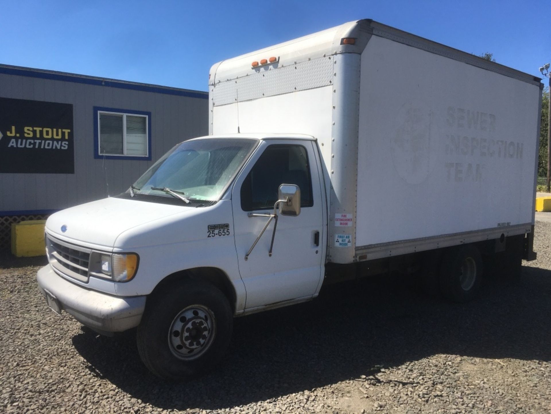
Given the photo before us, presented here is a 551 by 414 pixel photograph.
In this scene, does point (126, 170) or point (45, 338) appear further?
point (126, 170)

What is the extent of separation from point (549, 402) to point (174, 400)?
9.99 ft

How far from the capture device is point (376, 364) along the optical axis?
180 inches

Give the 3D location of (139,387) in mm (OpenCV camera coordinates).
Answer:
(-1135, 1498, 4008)

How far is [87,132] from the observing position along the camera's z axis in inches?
402

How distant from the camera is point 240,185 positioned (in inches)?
170

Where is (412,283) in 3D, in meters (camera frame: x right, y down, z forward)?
(1.96, 1.09, 6.89)

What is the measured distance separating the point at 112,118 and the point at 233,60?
5401mm

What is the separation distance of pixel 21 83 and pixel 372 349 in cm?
831

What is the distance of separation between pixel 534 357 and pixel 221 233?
339 cm

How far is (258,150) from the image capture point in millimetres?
4543

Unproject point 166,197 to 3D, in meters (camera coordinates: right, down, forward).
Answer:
(-1.01, -0.09, 4.45)

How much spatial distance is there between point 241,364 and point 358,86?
9.58 ft

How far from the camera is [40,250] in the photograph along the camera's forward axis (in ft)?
29.7

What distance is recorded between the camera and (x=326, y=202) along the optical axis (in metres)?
4.88

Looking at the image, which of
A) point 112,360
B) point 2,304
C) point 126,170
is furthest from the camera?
point 126,170

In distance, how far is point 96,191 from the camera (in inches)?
412

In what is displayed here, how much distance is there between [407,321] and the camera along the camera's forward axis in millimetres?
5816

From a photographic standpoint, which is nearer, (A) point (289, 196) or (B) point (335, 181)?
(A) point (289, 196)

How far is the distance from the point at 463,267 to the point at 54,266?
5175 mm

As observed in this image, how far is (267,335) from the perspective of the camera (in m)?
5.21

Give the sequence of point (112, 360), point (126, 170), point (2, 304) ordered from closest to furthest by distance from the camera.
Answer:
1. point (112, 360)
2. point (2, 304)
3. point (126, 170)
